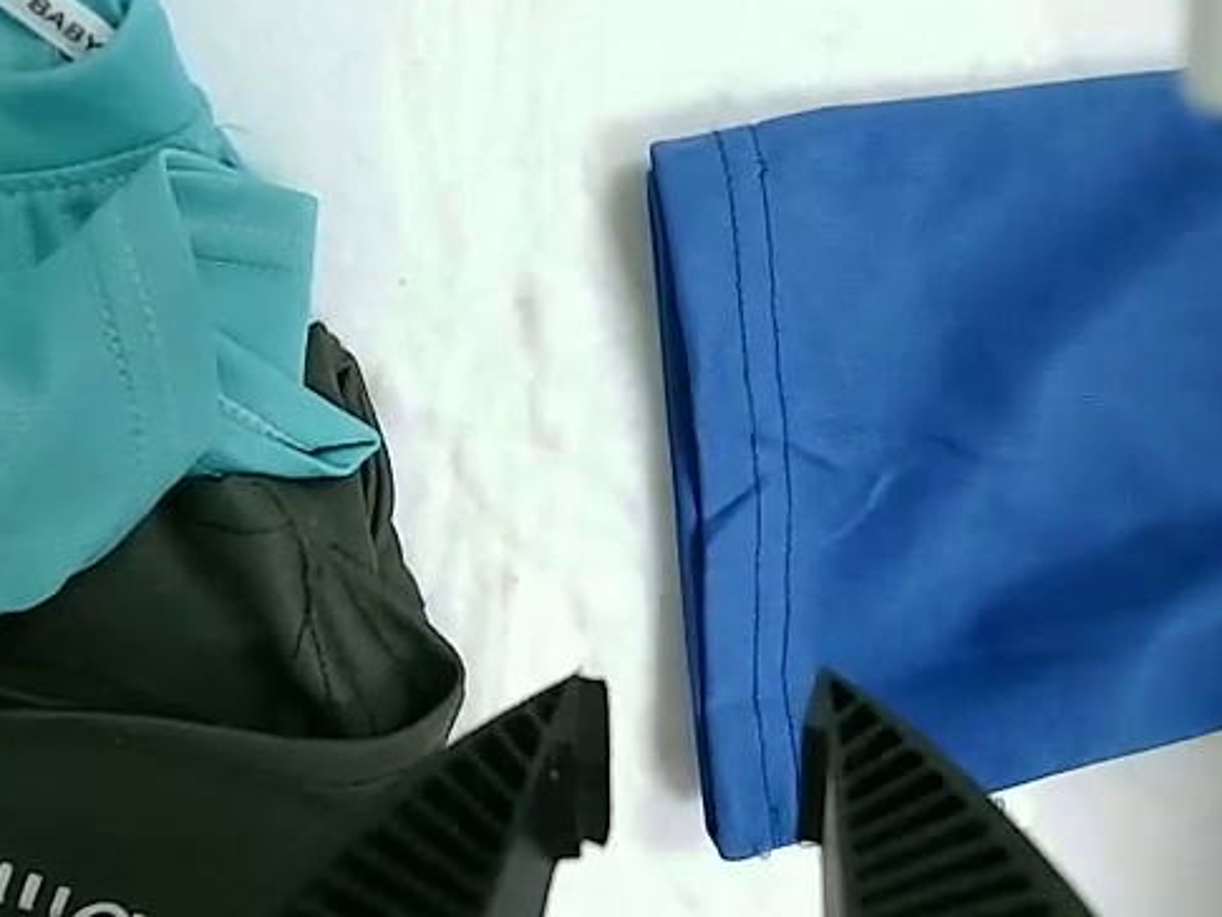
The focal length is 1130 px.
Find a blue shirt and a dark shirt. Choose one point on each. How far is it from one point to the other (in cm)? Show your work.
Blue shirt: at (1039, 429), depth ≈ 24.4 cm
Dark shirt: at (182, 683), depth ≈ 23.3 cm
Difference in the image plane ≈ 18.6 cm
Depth difference = 24.4 - 23.3 = 1.1 cm
Total distance = √(difference in the image plane² + depth difference²) = √(18.6² + 1.1²) = 18.6 cm
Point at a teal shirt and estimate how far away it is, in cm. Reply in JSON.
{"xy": [28, 331], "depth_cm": 18.5}
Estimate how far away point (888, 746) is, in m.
0.12
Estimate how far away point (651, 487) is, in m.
0.26
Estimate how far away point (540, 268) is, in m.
0.24
